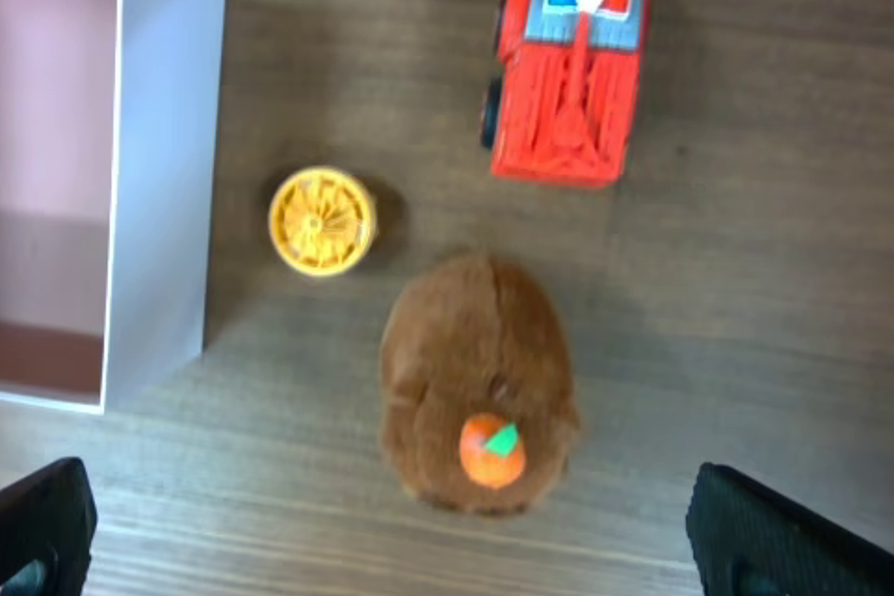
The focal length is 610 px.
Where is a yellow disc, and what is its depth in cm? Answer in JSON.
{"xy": [320, 208], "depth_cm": 28.6}
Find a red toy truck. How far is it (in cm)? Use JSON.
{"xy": [573, 12], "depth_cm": 21.9}
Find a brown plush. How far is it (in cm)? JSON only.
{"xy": [473, 344], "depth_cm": 21.7}
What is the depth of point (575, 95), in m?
0.222
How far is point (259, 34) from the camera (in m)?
0.302
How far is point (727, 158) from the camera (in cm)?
28.4
